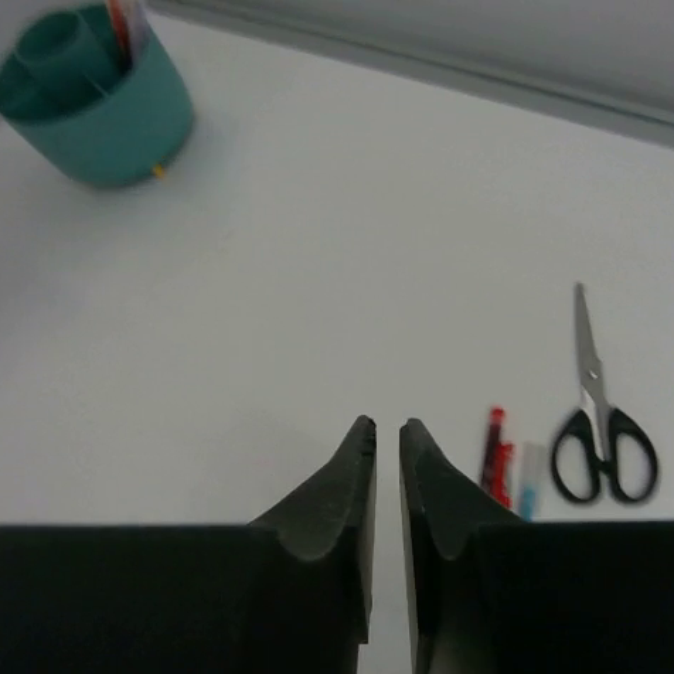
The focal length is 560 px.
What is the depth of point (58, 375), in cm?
45.2
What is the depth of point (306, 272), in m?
0.449
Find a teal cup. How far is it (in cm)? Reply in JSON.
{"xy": [98, 113], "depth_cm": 44.3}
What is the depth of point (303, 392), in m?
0.406
